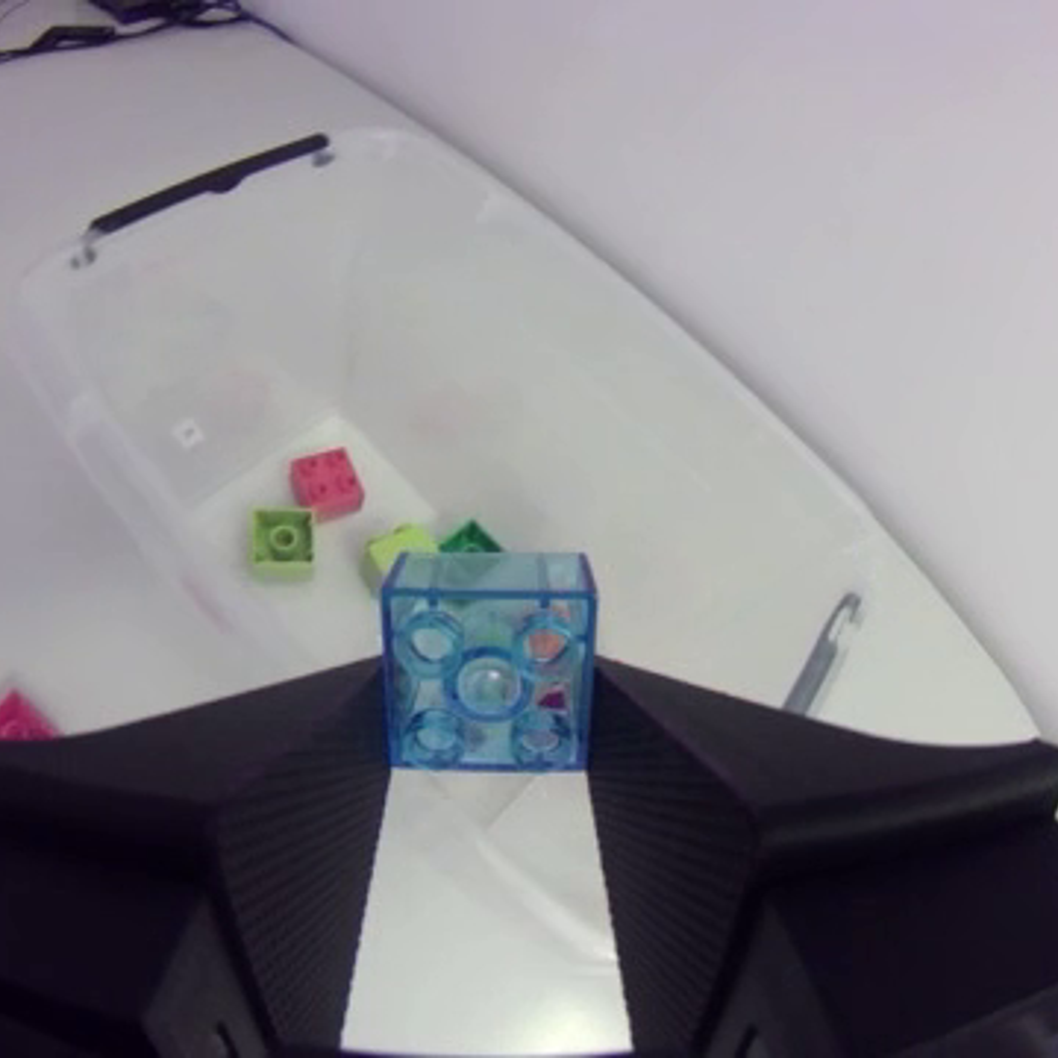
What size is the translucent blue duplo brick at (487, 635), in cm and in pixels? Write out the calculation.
Physical size ≈ 3.3 cm
Endpoints: (487, 553), (487, 771)
Apparent size = 771 - 553 = 218 px
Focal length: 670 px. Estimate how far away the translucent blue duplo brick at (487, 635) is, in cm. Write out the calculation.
Distance from the camera = focal length * physical size / apparent size = 670 * 3.3 / 218 = 10.1 cm
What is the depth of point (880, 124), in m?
0.341
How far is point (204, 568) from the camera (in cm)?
14.9
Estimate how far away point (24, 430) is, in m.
0.326
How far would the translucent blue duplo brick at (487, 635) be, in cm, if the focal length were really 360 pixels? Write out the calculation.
Distance from the camera = focal length * physical size / apparent size = 360 * 3.3 / 218 = 5.4 cm
